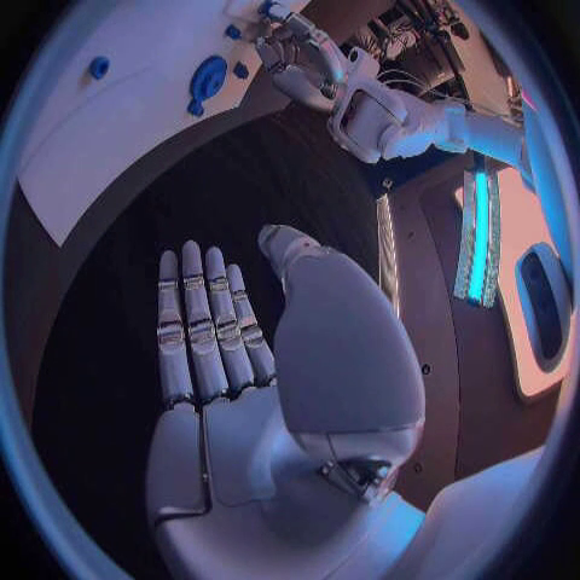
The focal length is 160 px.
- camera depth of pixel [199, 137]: 10 in.
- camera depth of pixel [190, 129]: 9 in.
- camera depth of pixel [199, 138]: 10 in.
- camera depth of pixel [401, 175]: 78 in.
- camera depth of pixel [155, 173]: 8 in.
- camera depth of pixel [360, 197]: 71 in.
